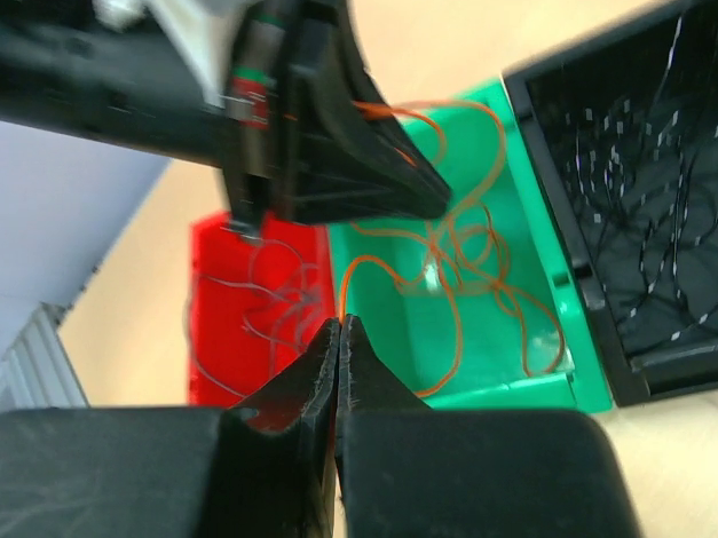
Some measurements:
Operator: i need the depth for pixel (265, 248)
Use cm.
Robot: Maybe 39.2 cm.
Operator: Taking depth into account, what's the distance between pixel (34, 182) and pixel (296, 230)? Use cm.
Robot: Around 33.5 cm.
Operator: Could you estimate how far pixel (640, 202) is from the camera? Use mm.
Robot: Maybe 259 mm.
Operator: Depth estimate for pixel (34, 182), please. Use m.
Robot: That's 0.503 m.
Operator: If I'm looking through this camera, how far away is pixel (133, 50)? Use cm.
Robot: Approximately 14.0 cm.
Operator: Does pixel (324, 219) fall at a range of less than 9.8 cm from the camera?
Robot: No.
